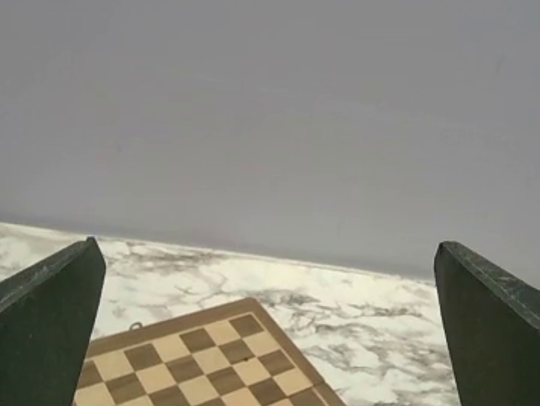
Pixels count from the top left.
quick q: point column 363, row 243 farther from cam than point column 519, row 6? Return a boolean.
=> True
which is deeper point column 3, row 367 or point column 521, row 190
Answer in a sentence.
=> Of the pair point column 3, row 367 and point column 521, row 190, the one farther out is point column 521, row 190.
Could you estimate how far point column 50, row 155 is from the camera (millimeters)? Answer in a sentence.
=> The z-distance from the camera to point column 50, row 155 is 745 mm.
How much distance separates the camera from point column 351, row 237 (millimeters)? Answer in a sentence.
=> In this image, the depth of point column 351, row 237 is roughly 835 mm.
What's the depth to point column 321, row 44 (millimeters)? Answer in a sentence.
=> Measured from the camera, point column 321, row 44 is 689 mm away.
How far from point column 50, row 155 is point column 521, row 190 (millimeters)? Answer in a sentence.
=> The Euclidean distance from point column 521, row 190 to point column 50, row 155 measures 628 mm.
